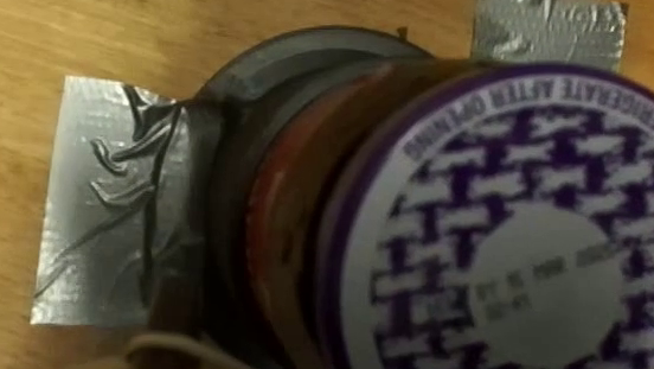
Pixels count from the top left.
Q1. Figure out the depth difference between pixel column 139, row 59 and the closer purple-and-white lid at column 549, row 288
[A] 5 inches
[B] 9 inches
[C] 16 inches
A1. [A]

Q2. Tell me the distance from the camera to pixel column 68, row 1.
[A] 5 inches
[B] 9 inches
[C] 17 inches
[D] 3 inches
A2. [B]

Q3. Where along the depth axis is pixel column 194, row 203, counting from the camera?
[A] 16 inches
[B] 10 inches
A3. [B]

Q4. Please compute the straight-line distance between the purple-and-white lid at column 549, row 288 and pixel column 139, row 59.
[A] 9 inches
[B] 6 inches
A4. [B]

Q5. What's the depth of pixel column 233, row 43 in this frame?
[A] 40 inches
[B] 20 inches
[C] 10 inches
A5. [C]

